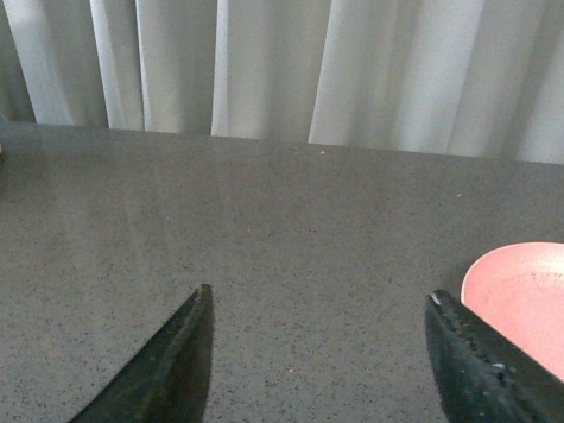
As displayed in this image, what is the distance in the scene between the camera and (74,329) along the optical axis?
409 mm

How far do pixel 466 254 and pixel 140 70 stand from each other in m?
0.531

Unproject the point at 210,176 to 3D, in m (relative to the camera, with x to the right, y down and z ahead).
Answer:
(-0.098, -0.048, 0.654)

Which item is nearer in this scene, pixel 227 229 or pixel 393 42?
pixel 227 229

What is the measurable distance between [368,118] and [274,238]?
11.54 inches

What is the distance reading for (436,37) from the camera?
630 mm

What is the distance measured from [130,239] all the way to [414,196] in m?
0.353

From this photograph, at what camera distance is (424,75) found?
662mm

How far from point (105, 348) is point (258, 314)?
13.3 cm

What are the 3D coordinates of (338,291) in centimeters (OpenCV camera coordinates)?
(5.4, 7.6, 45.5)

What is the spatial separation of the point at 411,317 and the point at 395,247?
0.107 m

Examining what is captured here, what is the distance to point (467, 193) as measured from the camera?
620 mm

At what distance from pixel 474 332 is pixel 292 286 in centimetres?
38.1

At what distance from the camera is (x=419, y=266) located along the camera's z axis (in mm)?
489

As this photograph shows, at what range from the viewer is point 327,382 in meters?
0.366

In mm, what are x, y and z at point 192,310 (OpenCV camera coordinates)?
(-17, 19, 90)

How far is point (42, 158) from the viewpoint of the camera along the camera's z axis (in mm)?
693

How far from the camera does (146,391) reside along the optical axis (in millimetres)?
69

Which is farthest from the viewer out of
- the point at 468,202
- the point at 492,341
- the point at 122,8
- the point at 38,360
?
the point at 122,8

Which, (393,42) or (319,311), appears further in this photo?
(393,42)

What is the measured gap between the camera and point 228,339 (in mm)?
403

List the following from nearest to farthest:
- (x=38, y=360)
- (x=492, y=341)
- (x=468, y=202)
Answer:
(x=492, y=341), (x=38, y=360), (x=468, y=202)
